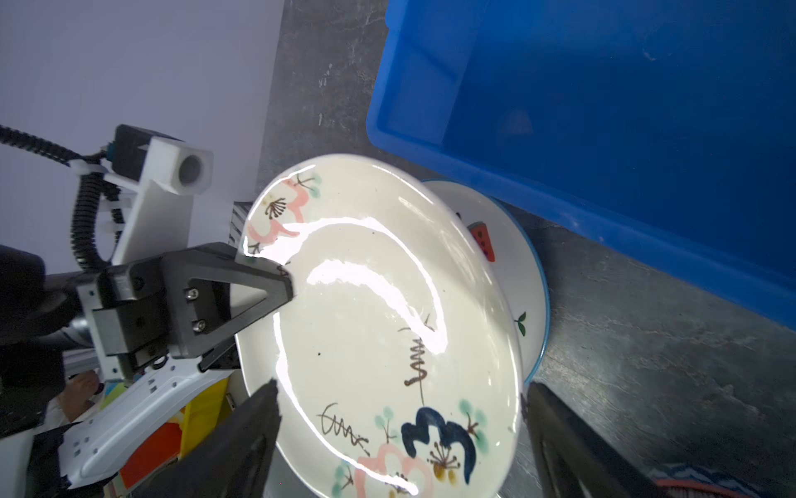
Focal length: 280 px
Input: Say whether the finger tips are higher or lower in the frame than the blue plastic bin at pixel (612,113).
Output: lower
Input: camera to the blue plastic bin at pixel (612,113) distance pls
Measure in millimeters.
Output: 198
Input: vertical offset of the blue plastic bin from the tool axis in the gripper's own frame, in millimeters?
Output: 74 up
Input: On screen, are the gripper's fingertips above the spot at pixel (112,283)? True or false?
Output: false
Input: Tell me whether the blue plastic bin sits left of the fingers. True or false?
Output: false
